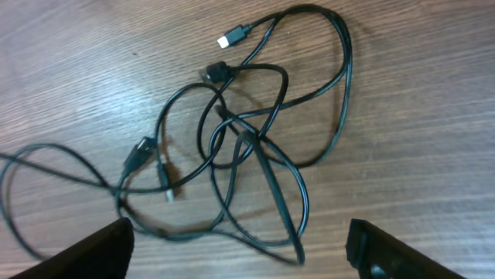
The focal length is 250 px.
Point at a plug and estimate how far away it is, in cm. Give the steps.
Position in the image: (236, 34)
Edges: (220, 44), (251, 26)
Size in pixels = √((251 − 220)² + (44 − 26)²) = 36 px
Physical size ≈ 2.8 cm
Distance from the camera = focal length × physical size / size in pixels = 250 × 2.8 / 36 = 19.4 cm
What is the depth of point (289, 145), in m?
0.194
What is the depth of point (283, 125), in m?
0.194
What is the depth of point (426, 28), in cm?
16.5
